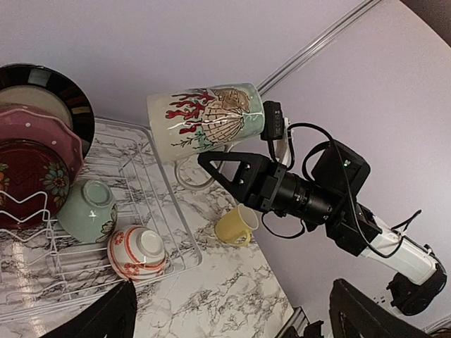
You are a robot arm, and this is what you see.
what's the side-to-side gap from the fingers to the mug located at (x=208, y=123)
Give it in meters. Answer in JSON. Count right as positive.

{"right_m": -0.027}

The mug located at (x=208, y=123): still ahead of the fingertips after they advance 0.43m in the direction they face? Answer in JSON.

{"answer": false}

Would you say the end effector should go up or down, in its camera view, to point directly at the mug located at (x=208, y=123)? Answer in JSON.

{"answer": "up"}

